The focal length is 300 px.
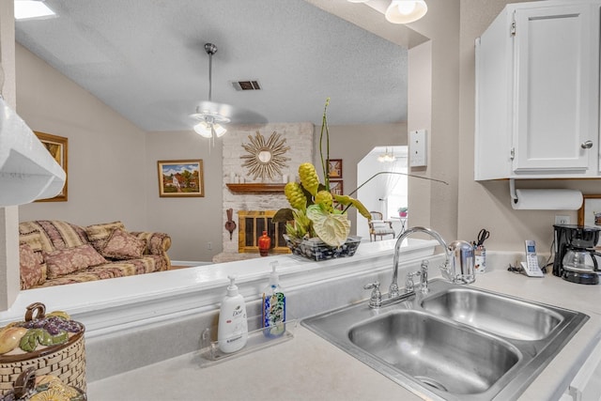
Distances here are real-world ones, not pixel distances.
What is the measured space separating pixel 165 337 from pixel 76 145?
4.60 metres

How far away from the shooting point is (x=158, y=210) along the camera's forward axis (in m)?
5.46

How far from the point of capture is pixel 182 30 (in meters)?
3.15

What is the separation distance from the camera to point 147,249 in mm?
3855

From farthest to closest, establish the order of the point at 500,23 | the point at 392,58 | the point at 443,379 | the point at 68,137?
the point at 68,137 → the point at 392,58 → the point at 500,23 → the point at 443,379

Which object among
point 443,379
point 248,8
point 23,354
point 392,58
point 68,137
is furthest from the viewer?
point 68,137

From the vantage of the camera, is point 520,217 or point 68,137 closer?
point 520,217

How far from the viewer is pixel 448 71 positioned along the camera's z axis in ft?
5.62

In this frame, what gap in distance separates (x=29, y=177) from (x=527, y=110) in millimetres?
1773

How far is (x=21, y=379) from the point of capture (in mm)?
419

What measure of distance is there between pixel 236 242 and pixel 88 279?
2.59m

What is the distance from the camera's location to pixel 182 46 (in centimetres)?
337

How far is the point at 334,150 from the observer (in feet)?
17.2

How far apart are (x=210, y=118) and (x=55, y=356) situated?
9.32 feet

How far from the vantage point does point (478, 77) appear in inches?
65.4

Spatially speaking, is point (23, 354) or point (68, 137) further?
point (68, 137)

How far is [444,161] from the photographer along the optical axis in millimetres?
1685

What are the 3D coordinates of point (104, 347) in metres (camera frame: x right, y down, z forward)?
(-0.45, 0.34, 0.69)

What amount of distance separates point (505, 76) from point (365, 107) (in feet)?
10.5

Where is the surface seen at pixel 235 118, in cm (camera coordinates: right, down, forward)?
(-111, -139, 508)

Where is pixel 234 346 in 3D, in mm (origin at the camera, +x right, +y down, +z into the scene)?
(-174, 383, 784)

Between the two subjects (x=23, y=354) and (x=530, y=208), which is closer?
(x=23, y=354)

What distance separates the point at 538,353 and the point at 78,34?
15.0 feet
